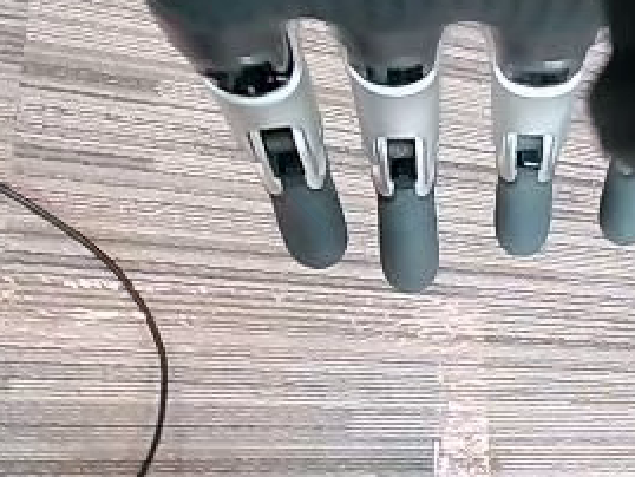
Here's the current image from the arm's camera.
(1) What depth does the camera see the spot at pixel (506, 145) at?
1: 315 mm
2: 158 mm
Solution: 2
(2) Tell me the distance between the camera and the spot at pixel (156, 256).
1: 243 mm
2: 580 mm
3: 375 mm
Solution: 2
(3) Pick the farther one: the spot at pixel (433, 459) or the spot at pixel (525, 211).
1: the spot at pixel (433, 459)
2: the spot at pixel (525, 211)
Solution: 1
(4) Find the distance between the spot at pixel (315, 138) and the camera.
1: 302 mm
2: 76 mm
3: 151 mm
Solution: 3
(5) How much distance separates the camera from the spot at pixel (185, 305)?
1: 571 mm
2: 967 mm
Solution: 1
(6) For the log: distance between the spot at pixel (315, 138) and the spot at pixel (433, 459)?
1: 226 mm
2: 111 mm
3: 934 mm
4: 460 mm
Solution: 4
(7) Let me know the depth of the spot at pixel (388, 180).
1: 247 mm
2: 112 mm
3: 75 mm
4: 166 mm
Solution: 4
